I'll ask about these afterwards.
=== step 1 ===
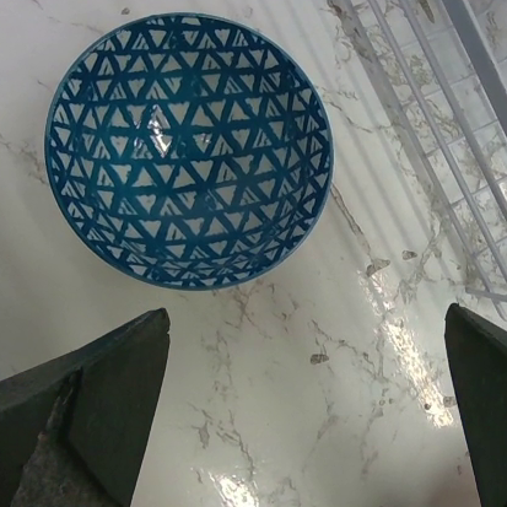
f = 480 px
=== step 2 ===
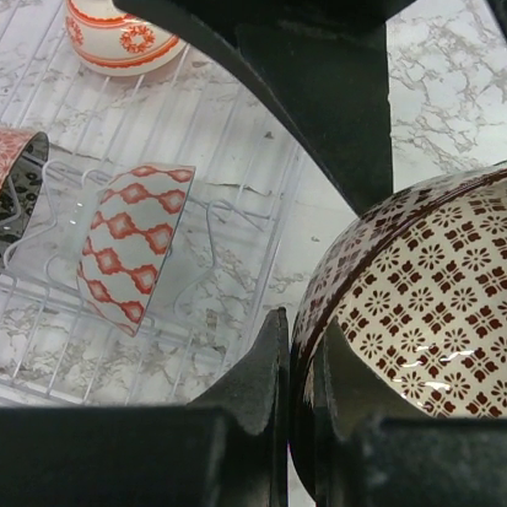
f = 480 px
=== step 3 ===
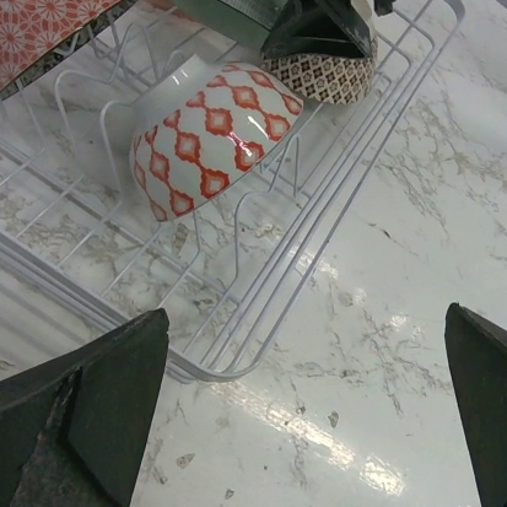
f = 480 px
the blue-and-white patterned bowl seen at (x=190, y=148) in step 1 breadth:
117 mm
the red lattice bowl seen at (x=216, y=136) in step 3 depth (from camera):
245 mm
